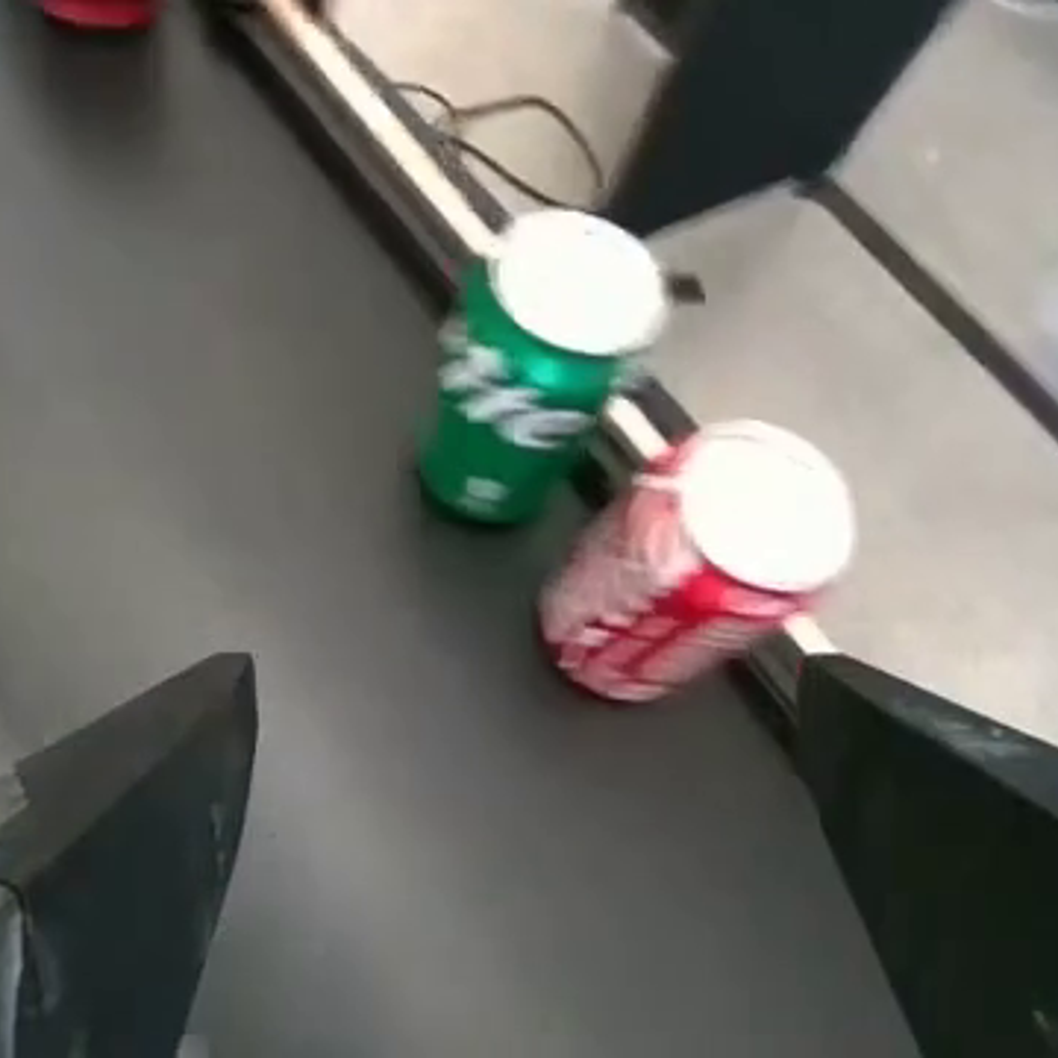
**how wide would u say the red can at <700, 559> is**
Around 6.3 centimetres across.

**What's the length of the vector from the red can at <700, 559> to the green can at <506, 398>?**
It's about 8.2 centimetres.

**What depth would a depth sensor at the camera report for the red can at <700, 559>?**
Approximately 27.4 centimetres.

**Give me the depth of the green can at <506, 398>.**
About 30.8 centimetres.

